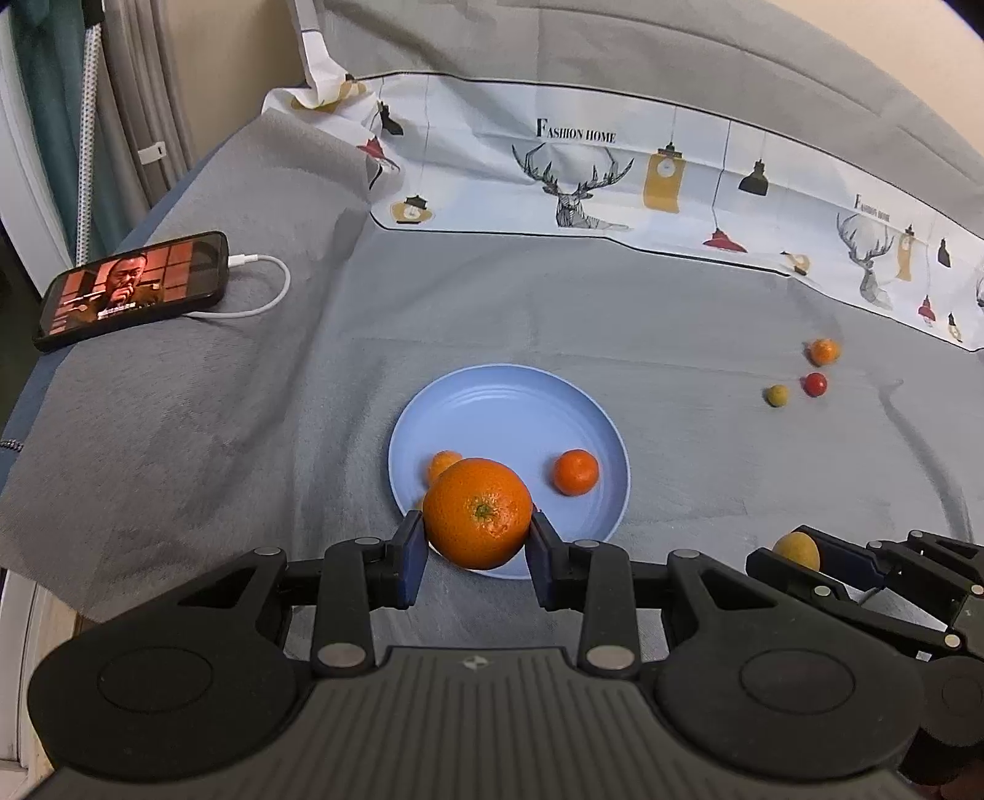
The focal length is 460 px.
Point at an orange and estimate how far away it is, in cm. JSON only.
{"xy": [476, 506], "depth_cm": 13.2}
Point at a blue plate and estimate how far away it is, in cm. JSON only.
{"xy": [514, 415], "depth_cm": 39.9}
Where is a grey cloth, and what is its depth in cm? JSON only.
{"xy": [182, 445], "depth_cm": 22.4}
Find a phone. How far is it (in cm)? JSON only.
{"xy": [179, 276], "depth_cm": 24.9}
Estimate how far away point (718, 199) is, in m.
0.616
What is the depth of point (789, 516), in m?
0.365
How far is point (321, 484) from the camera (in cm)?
34.7
